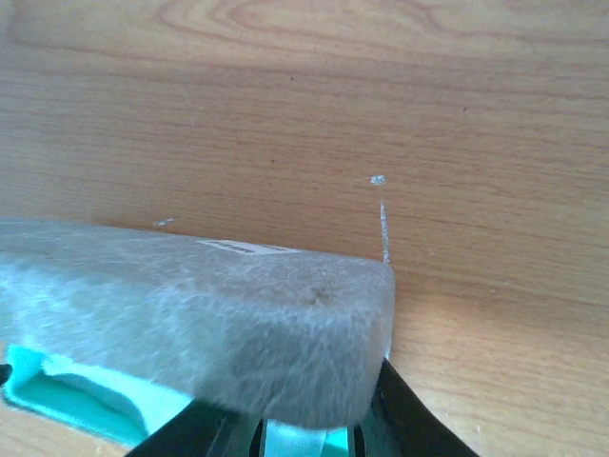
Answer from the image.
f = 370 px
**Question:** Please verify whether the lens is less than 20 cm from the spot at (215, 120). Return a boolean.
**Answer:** true

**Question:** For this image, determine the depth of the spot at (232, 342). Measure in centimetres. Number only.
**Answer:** 6.5

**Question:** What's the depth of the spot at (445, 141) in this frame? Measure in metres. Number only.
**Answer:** 0.121

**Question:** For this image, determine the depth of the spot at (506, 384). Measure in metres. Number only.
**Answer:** 0.116

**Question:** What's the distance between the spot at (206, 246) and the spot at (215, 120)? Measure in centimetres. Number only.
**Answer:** 5.4

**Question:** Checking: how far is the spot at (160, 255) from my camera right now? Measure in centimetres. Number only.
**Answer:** 10.3

